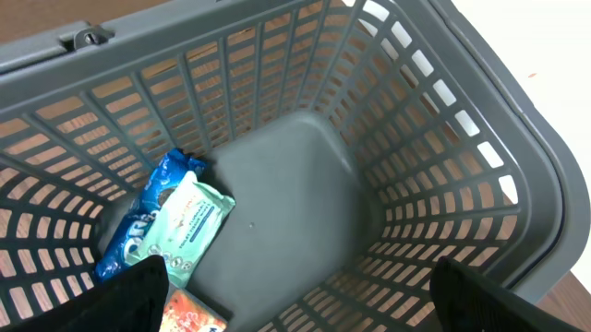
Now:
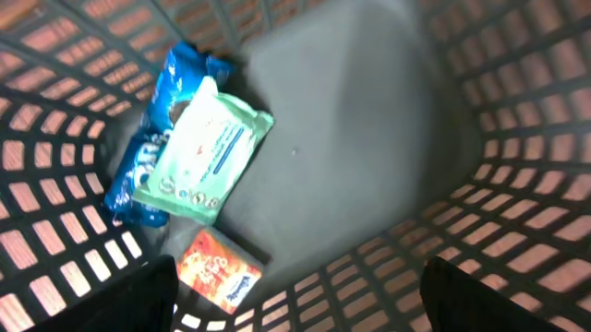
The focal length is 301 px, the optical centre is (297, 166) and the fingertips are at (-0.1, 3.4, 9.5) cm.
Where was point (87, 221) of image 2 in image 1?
[69, 287]
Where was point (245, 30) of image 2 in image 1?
[216, 141]
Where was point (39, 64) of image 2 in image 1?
[74, 154]
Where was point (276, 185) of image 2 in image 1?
[237, 252]
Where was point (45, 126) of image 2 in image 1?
[66, 206]
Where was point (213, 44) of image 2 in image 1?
[194, 150]
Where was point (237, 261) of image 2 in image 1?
[206, 315]
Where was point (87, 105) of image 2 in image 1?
[98, 192]
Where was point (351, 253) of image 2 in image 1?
[297, 302]
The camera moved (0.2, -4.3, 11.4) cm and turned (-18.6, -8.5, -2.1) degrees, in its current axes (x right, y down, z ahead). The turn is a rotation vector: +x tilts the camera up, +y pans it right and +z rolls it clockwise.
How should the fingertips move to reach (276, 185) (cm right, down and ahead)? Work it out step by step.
In image 1: (237, 252)
Lens distortion: small
With the camera's turn undone = (237, 252) rotated by (18.6, 8.5, 2.1) degrees = (283, 150)
Parallax in y = 150 - 185 = -35 px
Pixels from centre = 150 - 166 = -16 px
Depth = (focal length * move down - pixels from centre * move ahead) / parallax = (301 * (-4.3) - (-16) * 11.4) / (-35) = (-1294.3 - (-182.4)) / (-35) = -1111.9 / (-35) = 31.8 cm
Right of the camera = (x - centre x) * depth / focal length = (276 - 297) * 31.8 / 301 = -2.2 cm
Down from the camera = (y - centre y) * depth / focal length = (185 - 166) * 31.8 / 301 = 2.0 cm
From the fingertips = (right, down, depth) - fingertips = (-2.2, 2.0, 31.8) - (-0.1, 3.4, 9.5) = (-2.1, -1.4, 22.3) cm
Would closing now pinch that exact spot? no
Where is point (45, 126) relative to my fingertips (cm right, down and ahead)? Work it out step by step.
In image 1: (66, 206)
Lens distortion: small
With the camera's turn undone = (66, 206) rotated by (18.6, 8.5, 2.1) degrees = (128, 101)
Parallax in x = 128 - 45 = 83 px
Pixels from centre = 128 - 297 = -169 px
Depth = (focal length * move right - pixels from centre * move ahead) / parallax = (301 * 0.2 - (-169) * 11.4) / 83 = (60.2 - (-1926.6)) / 83 = 1986.8 / 83 = 23.9 cm
Right of the camera ~ -20.3 cm
Down from the camera ~ -3.2 cm
From the fingertips = (right, down, depth) - fingertips = (-20.3, -3.2, 23.9) - (-0.1, 3.4, 9.5) = (-20.2, -6.6, 14.4) cm
Would closing now pinch that exact spot? no
